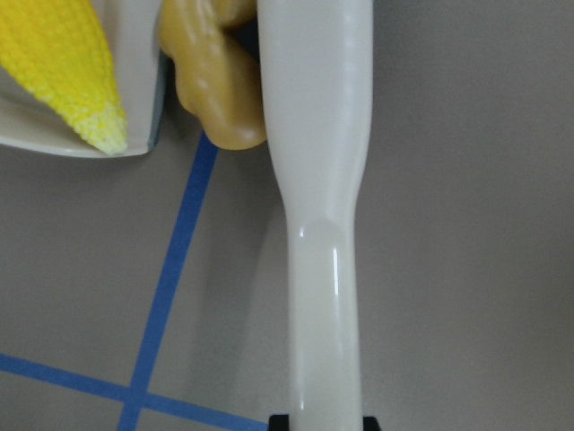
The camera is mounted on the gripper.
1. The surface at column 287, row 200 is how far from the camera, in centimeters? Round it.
13 cm
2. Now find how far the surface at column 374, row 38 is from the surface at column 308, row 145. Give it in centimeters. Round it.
10 cm
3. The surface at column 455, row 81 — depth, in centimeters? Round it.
20 cm
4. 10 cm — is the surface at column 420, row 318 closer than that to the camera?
No
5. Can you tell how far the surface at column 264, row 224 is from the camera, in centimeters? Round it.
21 cm
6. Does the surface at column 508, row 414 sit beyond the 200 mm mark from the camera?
Yes
